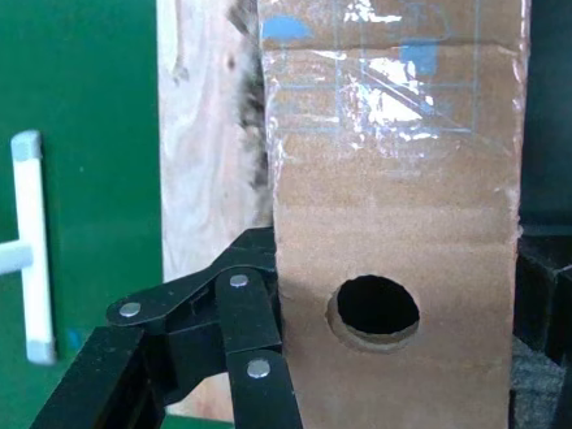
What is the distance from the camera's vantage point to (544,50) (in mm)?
322

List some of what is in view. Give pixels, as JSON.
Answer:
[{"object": "clear tape", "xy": [375, 48]}]

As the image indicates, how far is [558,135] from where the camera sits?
329mm

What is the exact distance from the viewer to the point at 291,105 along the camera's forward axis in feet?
0.396

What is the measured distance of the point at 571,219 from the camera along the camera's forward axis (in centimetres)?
33.6
